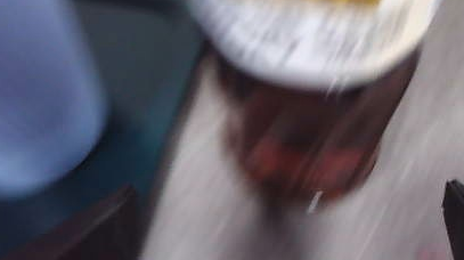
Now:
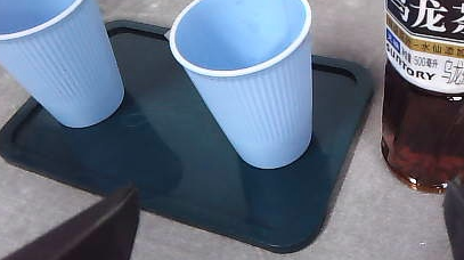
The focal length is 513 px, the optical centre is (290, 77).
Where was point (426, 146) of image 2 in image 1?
[293, 152]
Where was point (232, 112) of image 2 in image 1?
out of view
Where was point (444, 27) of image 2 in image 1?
out of view
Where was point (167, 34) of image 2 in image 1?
out of view
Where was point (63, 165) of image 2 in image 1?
out of view
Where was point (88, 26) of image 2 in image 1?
out of view
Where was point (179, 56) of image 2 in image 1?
out of view
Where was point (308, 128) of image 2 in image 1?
[90, 116]
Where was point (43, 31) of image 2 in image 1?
out of view
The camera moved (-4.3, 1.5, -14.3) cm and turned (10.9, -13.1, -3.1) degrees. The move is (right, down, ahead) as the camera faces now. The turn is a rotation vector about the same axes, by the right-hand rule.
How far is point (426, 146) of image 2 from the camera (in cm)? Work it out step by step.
Same point in image 1: (293, 152)
Lens distortion: small
Corrected for the turn = (293, 152) rotated by (-10.9, 13.1, 3.1) degrees = (409, 263)
Parallax in y = 263 - 146 = 117 px
Pixels from centre = 263 - 77 = 186 px
Depth = (focal length · move down - pixels from centre · move ahead) / parallax = (513 · 1.5 - 186 · (-14.3)) / 117 = (769.5 - (-2659.8)) / 117 = 3429.3 / 117 = 29.3 cm
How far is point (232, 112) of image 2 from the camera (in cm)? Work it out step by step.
Same point in image 1: out of view, so can't triangulate
Estimated depth ≈ 29.4 cm
